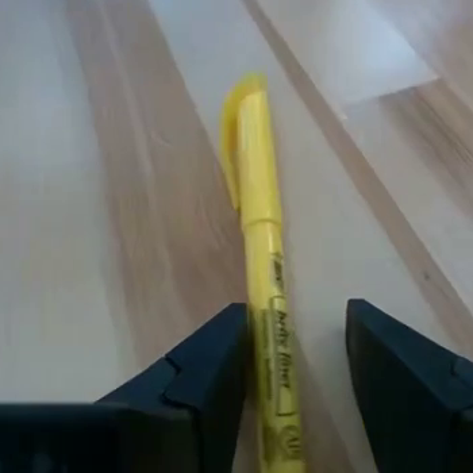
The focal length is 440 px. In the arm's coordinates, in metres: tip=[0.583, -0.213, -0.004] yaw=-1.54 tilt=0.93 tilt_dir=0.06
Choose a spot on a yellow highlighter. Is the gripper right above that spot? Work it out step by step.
Yellow highlighter: pixel (264, 270)
Where the gripper would land: (300, 324)
Gap right in the picture ~ -0.009 m
Gap up in the picture ~ 0.005 m
Picture right, in the arm's axes = (cos(yaw), sin(yaw)) = (cos(-1.54), sin(-1.54)) = (0.031, -1.000)
Picture up, in the arm's axes = (-sin(yaw), cos(yaw)) = (1.000, 0.031)
Move = gap right * picture right + gap up * picture up = -0.009 * (0.031, -1.000) + 0.005 * (1.000, 0.031) = (0.005, 0.009) m
Goal = tip + move = (0.583, -0.213) + (0.005, 0.009) = (0.588, -0.204) m
Distance to move = sqrt(0.005**2 + 0.009**2) = 0.010 m
Lined up (within 0.02 m)? 0.010 < 0.02, so yes
